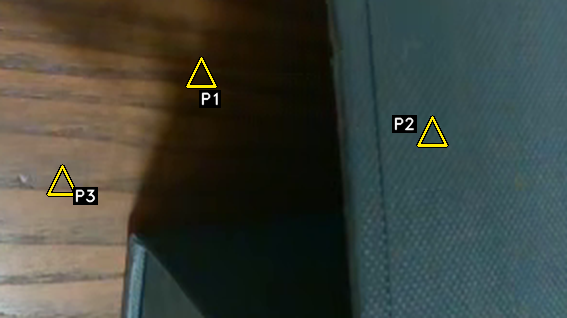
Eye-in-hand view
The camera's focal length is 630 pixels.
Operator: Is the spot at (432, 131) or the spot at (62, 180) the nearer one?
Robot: The spot at (432, 131)
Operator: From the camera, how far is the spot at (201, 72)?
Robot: Around 13.4 centimeters
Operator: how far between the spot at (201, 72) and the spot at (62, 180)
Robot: Around 3.7 centimeters
